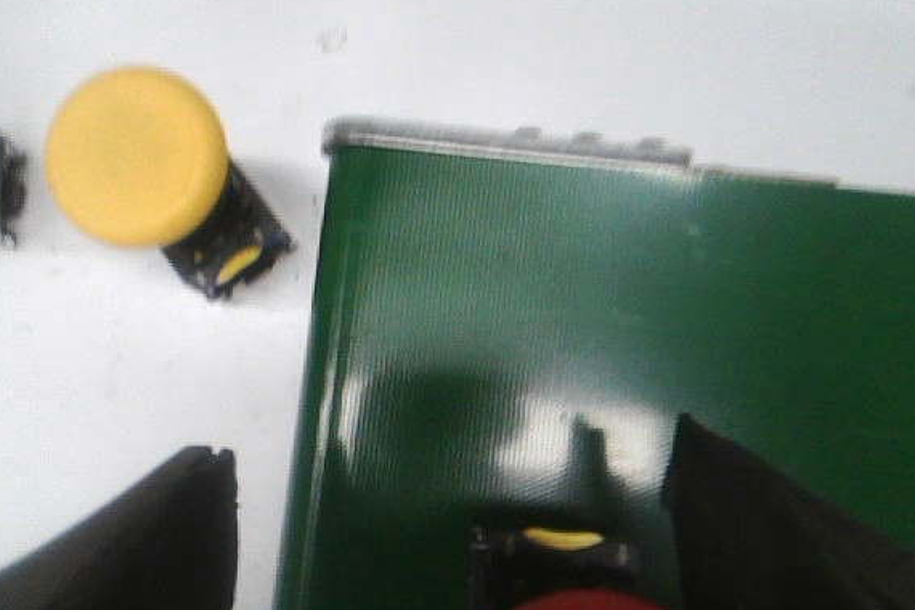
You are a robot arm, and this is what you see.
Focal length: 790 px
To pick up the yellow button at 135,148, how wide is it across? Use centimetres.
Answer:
3.8 cm
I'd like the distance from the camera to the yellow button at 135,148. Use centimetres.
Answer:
16.8 cm
